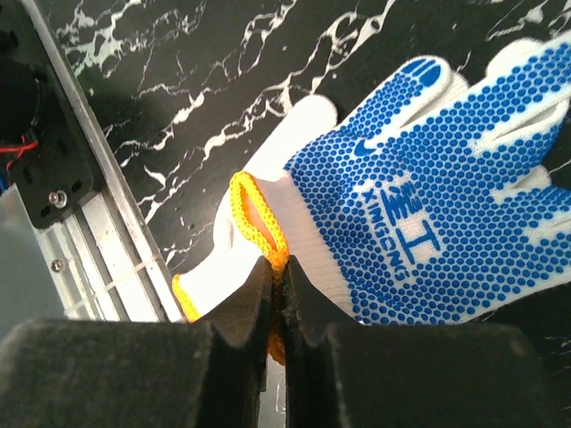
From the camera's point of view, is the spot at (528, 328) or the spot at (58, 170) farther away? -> The spot at (58, 170), it's more distant.
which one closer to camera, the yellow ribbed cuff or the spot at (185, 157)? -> Looks like the yellow ribbed cuff.
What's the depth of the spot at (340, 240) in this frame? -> 18.0 centimeters or so.
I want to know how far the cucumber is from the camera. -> I can't answer that: there isn't a cucumber in the photo.
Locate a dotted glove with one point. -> (419, 223)
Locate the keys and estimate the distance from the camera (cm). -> The camera can't see the keys from here.
